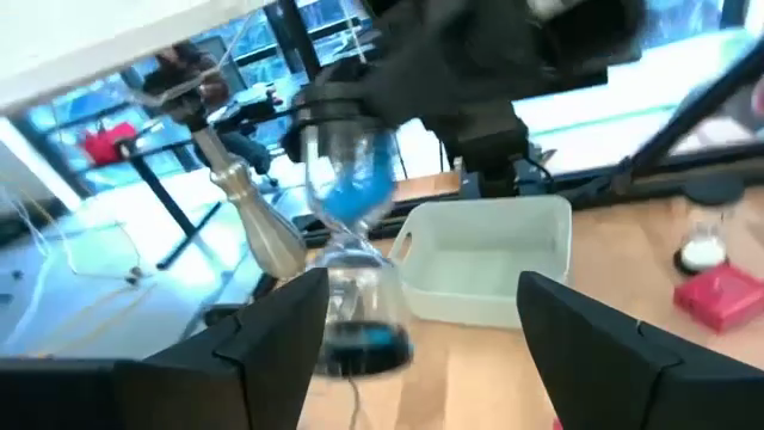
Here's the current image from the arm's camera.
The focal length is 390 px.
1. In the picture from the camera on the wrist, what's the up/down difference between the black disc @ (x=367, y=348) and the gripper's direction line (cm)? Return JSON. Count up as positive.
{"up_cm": -3.3}
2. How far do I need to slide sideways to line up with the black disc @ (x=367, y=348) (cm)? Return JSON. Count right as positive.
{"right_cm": -1.7}
